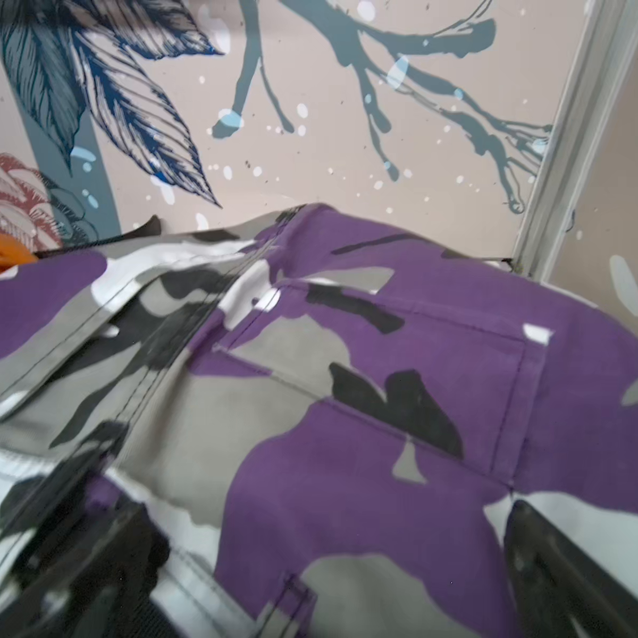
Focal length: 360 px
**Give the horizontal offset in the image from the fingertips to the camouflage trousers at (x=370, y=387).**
1.8 centimetres right.

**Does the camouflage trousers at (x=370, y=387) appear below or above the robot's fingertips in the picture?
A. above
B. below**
A

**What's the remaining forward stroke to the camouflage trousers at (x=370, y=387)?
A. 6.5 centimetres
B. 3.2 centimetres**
A

